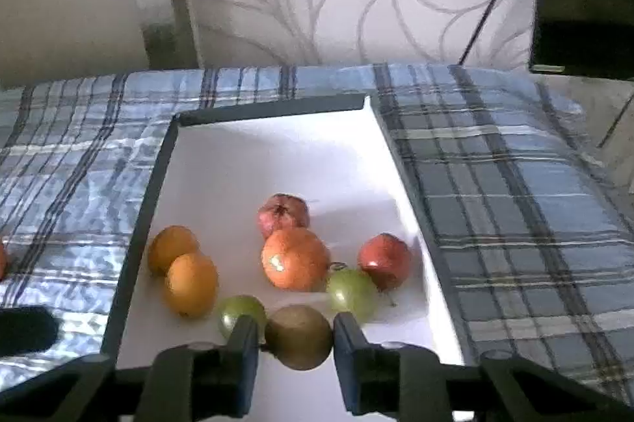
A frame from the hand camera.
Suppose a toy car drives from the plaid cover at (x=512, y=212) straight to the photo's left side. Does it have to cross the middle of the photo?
yes
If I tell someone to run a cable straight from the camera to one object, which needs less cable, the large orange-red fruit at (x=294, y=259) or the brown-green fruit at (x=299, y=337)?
the brown-green fruit
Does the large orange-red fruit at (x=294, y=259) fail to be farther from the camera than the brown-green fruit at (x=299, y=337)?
no
